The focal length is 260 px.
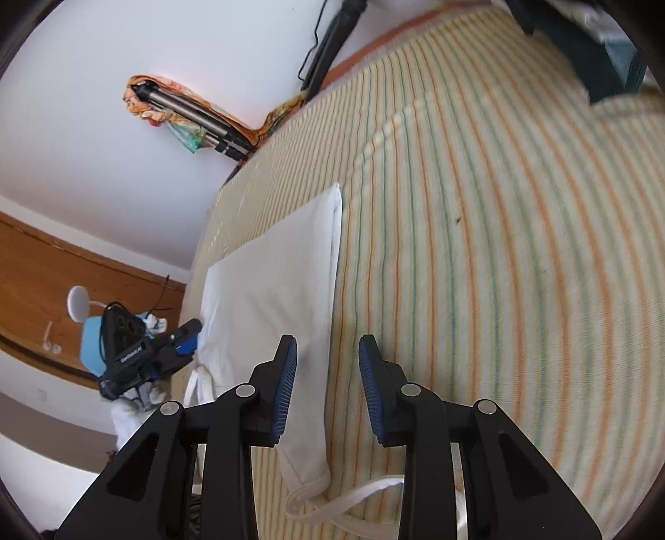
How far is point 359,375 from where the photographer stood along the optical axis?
0.120 meters

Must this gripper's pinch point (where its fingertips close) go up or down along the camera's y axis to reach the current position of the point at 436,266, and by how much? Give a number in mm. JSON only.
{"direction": "up", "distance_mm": 40}

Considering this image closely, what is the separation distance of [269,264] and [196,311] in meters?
0.272

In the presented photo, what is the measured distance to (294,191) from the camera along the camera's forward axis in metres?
0.236

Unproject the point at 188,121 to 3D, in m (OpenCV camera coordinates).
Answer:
(-0.273, -0.298, 0.375)

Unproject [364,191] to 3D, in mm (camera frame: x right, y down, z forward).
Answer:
(23, -54, 158)

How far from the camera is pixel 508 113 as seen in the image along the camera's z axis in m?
0.089

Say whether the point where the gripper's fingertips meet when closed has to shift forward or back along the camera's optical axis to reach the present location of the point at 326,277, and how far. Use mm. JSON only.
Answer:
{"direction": "forward", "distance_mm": 28}

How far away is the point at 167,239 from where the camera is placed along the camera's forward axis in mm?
1054

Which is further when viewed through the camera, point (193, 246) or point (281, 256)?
point (193, 246)

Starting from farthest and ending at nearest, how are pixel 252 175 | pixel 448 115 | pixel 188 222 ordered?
pixel 188 222 > pixel 252 175 > pixel 448 115

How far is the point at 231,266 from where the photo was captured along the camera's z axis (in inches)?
10.95

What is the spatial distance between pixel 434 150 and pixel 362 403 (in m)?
0.141

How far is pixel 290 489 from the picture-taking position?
12.0 cm

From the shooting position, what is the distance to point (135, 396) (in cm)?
22.8

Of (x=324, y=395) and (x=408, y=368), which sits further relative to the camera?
(x=324, y=395)

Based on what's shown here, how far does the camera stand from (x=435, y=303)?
0.334ft

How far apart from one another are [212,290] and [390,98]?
0.950 feet

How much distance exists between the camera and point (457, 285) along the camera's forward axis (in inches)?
3.78

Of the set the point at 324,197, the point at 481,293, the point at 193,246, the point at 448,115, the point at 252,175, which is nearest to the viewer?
the point at 481,293

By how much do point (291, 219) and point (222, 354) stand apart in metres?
0.149

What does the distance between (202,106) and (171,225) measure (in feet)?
2.352

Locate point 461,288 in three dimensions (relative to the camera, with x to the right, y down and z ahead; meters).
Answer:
(0.055, 0.006, 0.094)

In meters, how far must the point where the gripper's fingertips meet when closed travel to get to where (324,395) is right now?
0.031

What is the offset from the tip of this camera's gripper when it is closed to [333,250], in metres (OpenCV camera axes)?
(0.002, -0.052, 0.031)

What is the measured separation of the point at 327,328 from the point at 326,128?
20.9cm

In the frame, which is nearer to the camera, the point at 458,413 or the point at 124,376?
the point at 458,413
